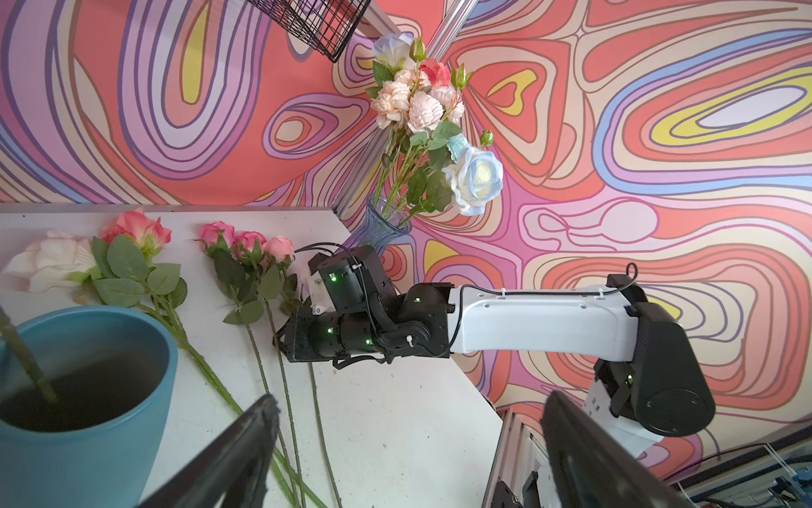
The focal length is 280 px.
Should a stitched panorama frame go on the left or right edge to reveal more space on the side of the gripper opposite the green stem at <322, 434>?
right
If the camera faces along -z, as in OpenGL, which would have the larger z coordinate, the blue cup at <105, 353> or the vase at <379, 230>?
the blue cup
From the camera's view, is the claim 'the blue cup at <105, 353> is not left of the vase at <379, 230>' mistaken?
yes
When passing the vase at <379, 230> over to the blue cup at <105, 353>, does the object travel leftward in the photo?
yes
A robot reported the blue cup at <105, 353> as the less distant object compared with the green stem at <322, 434>. Was that report accurate?
yes
